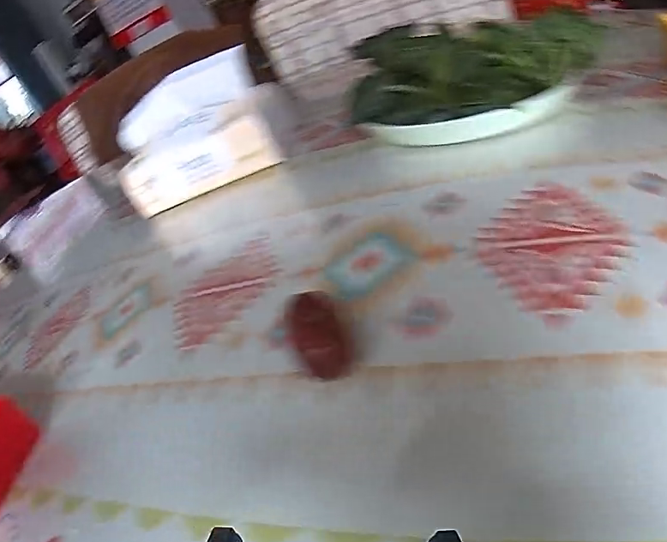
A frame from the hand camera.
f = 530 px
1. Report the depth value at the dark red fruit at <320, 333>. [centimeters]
about 20.1 cm
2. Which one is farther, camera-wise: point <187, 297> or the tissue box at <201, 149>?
the tissue box at <201, 149>
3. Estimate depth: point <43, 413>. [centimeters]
about 29.7 cm
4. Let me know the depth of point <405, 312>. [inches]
about 8.9 in
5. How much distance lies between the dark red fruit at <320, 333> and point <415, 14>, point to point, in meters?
about 0.764 m
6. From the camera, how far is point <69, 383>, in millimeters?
about 308 mm
